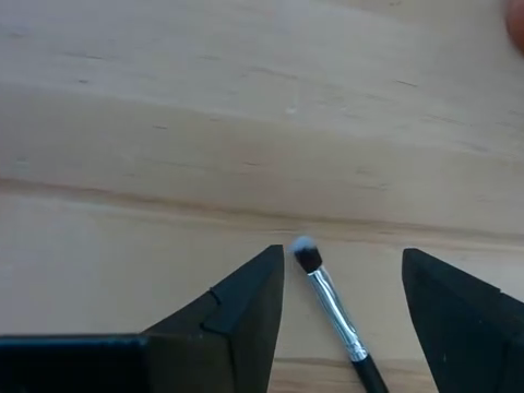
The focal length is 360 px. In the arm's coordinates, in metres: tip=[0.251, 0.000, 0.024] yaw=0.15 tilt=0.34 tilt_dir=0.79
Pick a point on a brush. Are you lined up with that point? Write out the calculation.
Brush: at (329, 306)
Where the gripper would land: (322, 242)
Gap right in the image: about 0.002 m
Gap up in the image: about -0.023 m
Image right, in the arm's axes = (cos(yaw), sin(yaw)) = (cos(0.15), sin(0.15)) = (0.989, 0.149)
Image up, in the arm's axes = (-sin(yaw), cos(yaw)) = (-0.149, 0.989)
Move = gap right * image right + gap up * image up = 0.002 * (0.989, 0.149) + (-0.023) * (-0.149, 0.989) = (0.005, -0.022) m
Target = tip + move = (0.251, 0.000) + (0.005, -0.022) = (0.256, -0.022) m
Length of the move = sqrt(0.005^2 + (-0.022)^2) = 0.023 m
Lined up (within 0.02 m)? 0.023 >= 0.02, so no
